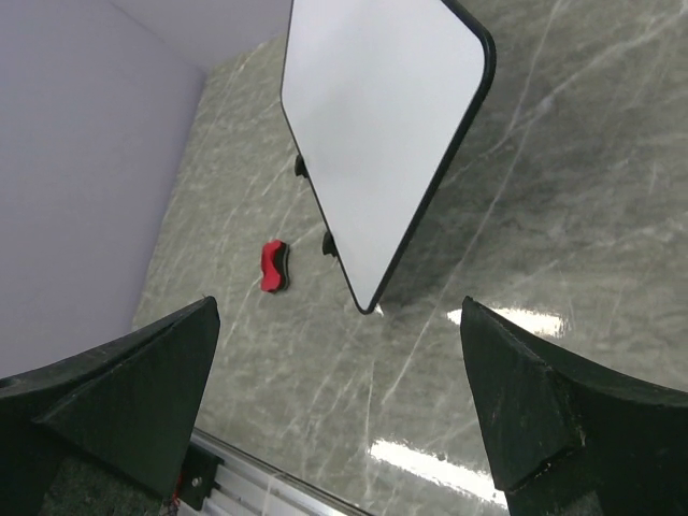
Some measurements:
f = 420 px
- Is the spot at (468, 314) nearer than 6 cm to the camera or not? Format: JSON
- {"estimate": false}
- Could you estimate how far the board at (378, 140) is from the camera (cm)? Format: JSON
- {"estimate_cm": 38.7}
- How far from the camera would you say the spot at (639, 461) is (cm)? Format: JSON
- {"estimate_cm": 5.7}
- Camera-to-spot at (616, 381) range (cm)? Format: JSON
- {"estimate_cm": 7.9}
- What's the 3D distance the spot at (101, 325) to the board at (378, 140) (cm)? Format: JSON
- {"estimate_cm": 69.9}
